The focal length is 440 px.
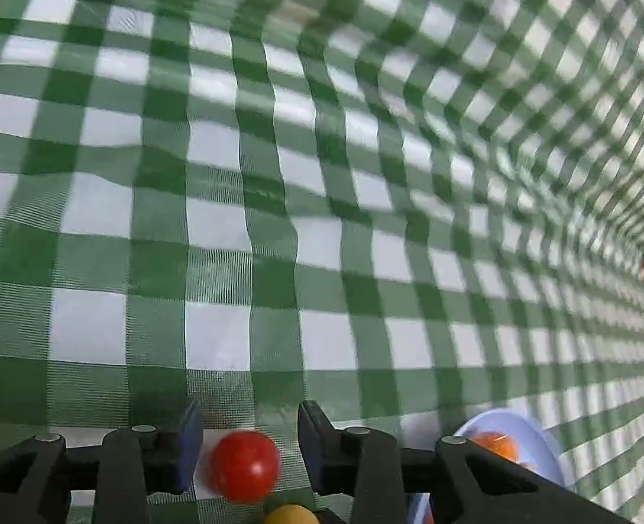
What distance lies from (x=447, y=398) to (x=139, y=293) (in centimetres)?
19.9

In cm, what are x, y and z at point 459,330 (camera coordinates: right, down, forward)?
(10.1, 4.7, 30.6)

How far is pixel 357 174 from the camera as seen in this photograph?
1.053ft

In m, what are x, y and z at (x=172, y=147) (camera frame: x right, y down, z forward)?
(-0.083, -0.067, 0.234)

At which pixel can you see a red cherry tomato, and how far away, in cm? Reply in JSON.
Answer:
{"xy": [244, 465], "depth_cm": 15.8}

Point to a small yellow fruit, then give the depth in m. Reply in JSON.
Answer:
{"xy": [290, 518], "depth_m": 0.162}

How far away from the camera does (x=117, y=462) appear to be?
0.075m

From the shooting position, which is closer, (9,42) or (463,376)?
(9,42)

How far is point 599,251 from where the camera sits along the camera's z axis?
62.7 centimetres

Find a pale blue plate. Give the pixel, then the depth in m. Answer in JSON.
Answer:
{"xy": [543, 441], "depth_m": 0.278}

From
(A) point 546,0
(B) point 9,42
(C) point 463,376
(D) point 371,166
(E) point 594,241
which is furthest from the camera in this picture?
(E) point 594,241

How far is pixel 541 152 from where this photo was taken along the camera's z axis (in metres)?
0.556

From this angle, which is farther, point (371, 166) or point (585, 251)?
point (585, 251)

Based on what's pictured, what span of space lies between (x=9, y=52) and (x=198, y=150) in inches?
5.57

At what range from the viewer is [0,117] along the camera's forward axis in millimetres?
178

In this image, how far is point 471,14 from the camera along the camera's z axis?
0.369 metres

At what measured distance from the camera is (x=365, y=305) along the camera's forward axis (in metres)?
0.263

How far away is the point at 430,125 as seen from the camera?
429 mm

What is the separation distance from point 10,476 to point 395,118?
391 mm

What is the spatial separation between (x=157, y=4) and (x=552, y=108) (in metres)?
0.469
